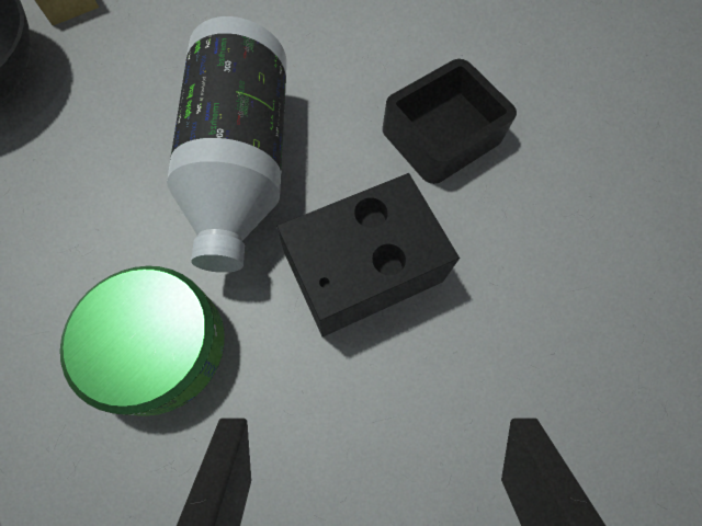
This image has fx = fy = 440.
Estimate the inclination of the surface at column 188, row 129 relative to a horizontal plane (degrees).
30
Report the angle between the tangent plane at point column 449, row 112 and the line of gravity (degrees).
90
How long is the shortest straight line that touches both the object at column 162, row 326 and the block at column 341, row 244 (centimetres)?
5.4
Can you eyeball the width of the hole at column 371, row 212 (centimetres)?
2.1
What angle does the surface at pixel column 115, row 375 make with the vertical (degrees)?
90
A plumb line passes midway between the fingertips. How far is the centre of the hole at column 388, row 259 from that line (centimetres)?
10.0
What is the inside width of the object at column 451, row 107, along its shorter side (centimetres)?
5.3
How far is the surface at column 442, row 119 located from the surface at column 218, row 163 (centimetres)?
18.0
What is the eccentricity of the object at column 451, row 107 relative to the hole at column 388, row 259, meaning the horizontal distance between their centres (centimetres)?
13.5
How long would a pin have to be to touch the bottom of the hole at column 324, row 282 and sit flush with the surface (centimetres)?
0.6
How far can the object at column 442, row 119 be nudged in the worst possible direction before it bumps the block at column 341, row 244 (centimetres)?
2.9
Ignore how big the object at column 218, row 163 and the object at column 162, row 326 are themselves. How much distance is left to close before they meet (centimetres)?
0.8
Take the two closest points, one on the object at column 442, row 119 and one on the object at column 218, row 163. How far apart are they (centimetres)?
7.2
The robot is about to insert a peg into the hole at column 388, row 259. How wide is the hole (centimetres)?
2.0
